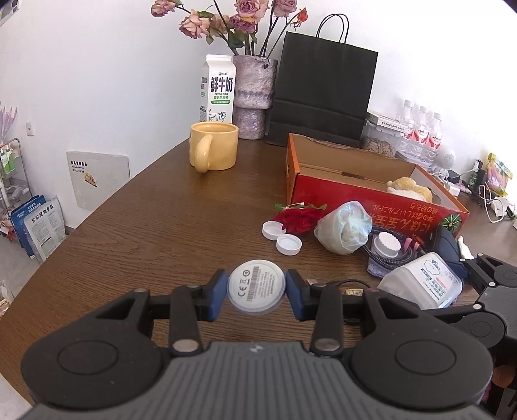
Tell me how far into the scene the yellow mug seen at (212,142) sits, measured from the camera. about 41.6 cm
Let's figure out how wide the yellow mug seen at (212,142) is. about 9.2 cm
